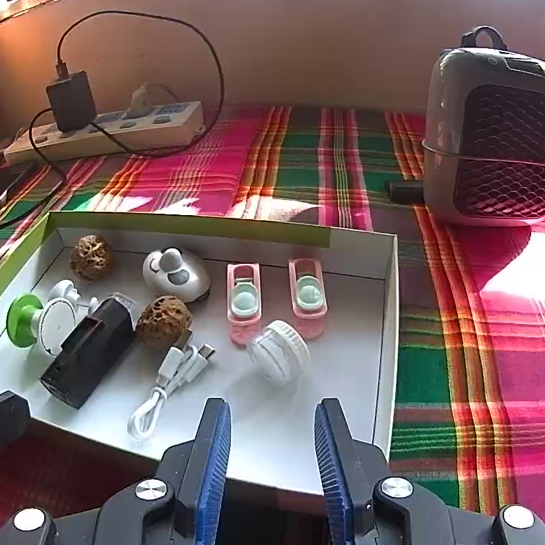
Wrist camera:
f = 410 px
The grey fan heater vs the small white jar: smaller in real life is the small white jar.
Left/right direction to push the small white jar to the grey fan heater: right.
